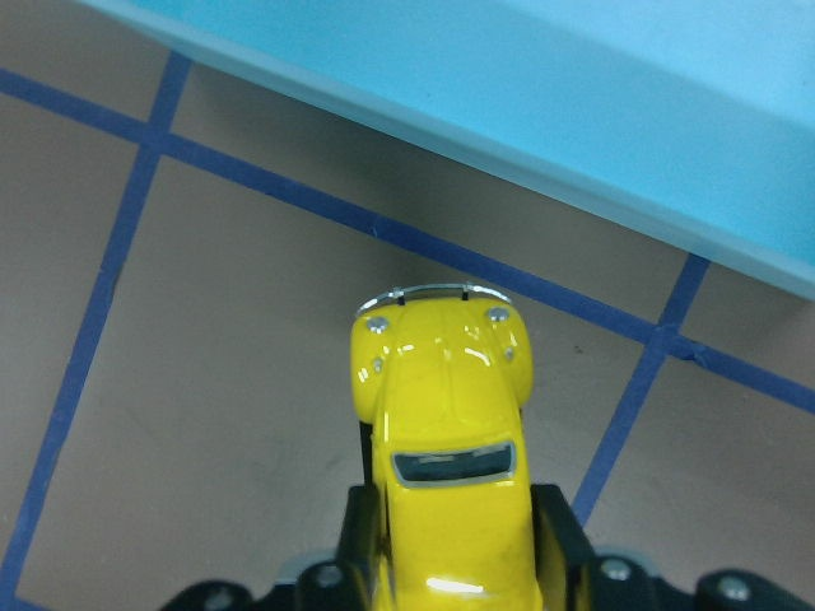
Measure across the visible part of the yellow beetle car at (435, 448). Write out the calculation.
Actual size ≈ 3.9 cm
Edges: (371, 451), (524, 445)
Apparent size = √((524 - 371)² + (451 - 445)²) = 153 px
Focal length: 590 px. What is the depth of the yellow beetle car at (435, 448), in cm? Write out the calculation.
Distance from the camera = focal length · actual size / apparent size = 590 · 3.9 / 153 = 15.0 cm
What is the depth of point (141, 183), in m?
0.26
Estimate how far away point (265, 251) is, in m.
0.26
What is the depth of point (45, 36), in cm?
25.0
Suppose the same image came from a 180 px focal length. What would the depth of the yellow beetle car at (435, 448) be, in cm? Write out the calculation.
Distance from the camera = focal length · actual size / apparent size = 180 · 3.9 / 153 = 4.6 cm
